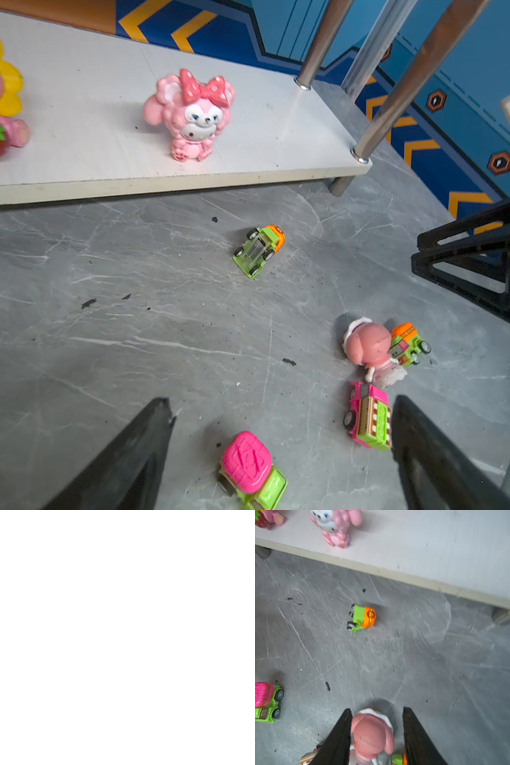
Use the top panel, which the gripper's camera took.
### how much left or right till im lined up with the pink striped truck at pixel x=369, y=417
(Unit: cm) Reply in plain English.
The left/right displacement of the pink striped truck at pixel x=369, y=417 relative to the tool tip is 7.3 cm to the right.

### Compute the distance along the gripper's forward axis from the finger tips to the orange-and-green truck at pixel x=409, y=344. (Unit: cm) Reply in plain English.
Looking down the gripper's axis, the fingertips are behind the orange-and-green truck at pixel x=409, y=344 by 17.0 cm.

### Operator question: is the pink-topped truck at pixel x=251, y=467 to the gripper's left in this view?
Yep.

